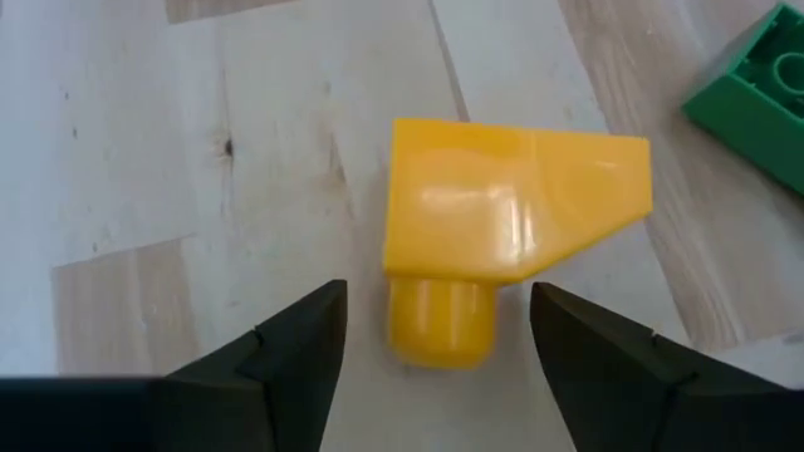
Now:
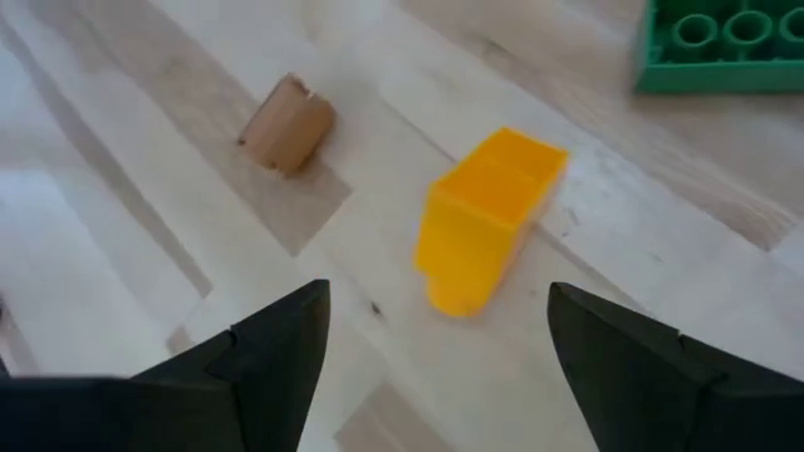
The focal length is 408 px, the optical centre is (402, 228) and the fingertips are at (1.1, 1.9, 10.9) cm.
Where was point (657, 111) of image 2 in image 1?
[685, 144]
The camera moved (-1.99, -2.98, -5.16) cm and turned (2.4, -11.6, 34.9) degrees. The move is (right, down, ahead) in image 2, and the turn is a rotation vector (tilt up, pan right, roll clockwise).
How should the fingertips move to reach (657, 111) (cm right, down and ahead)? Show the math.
In image 1: (685, 144)
Lens distortion: small
Without the rotation = (685, 144) rotated by (-2.4, 11.6, -34.9) degrees = (700, -45)
Shift in y = -45 - 111 = -156 px
Pixels from centre = -45 - 228 = -273 px
Depth = (focal length · move down - pixels from centre · move ahead) / shift = (408 · (-2.98) - (-273) · (-5.16)) / (-156) = (-1215.84 - 1408.68) / (-156) = -2624.52 / (-156) = 16.8 cm
Right of the camera = (x - centre x) · depth / focal length = (657 - 402) · 16.8 / 408 = 10.5 cm
Down from the camera = (y - centre y) · depth / focal length = (111 - 228) · 16.8 / 408 = -4.8 cm
Offset = (right, down, depth) - fingertips = (10.5, -4.8, 16.8) - (1.1, 1.9, 10.9) = (9.4, -6.7, 5.9) cm
Would the fingertips close on that exact spot? no
